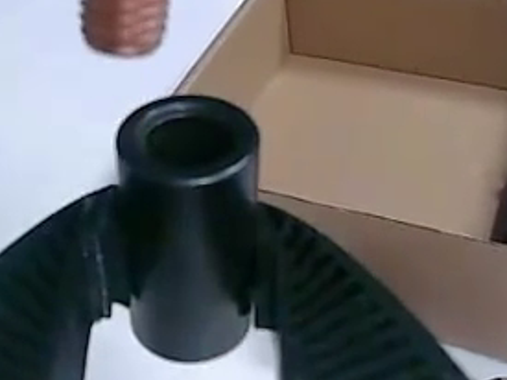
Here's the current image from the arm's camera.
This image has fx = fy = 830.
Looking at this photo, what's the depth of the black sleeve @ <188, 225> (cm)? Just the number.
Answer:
11.5
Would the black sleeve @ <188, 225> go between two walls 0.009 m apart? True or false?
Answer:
False.
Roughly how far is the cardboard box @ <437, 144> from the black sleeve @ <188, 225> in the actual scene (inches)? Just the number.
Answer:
10.3
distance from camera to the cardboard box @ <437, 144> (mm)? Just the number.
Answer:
358
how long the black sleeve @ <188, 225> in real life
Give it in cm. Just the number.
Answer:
4.2
